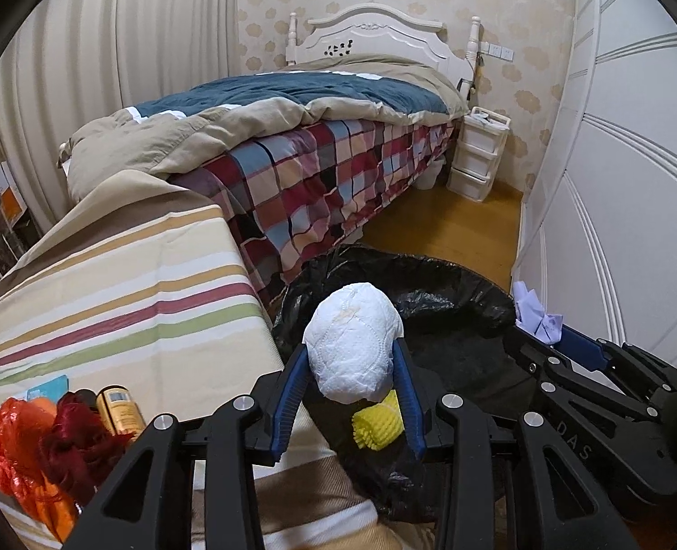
[request] Point to a black-lined trash bin.
[reply] (456,303)
[request] Give the pixel coordinates of a striped cloth.
[reply] (121,294)
[request] lilac paper visible?
[reply] yep
